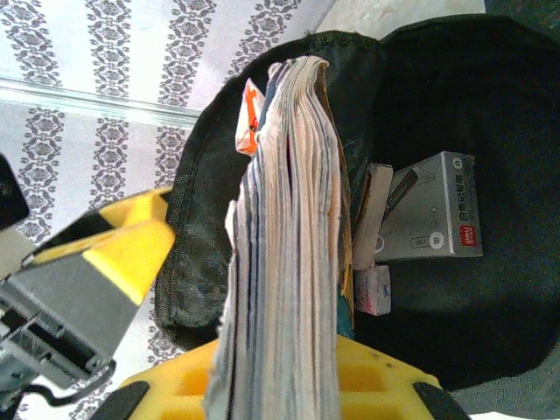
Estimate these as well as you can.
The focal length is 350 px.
The photo places the spot at pixel x=251, y=31 at a depth of 64cm.
The camera depth at the spot at pixel x=150, y=305 is 75cm.
Measured from the camera, the spot at pixel x=22, y=279 is 15cm away.
The z-distance from the camera to the spot at pixel x=80, y=312 is 16cm.
The photo places the spot at pixel x=36, y=324 at a depth of 16cm.
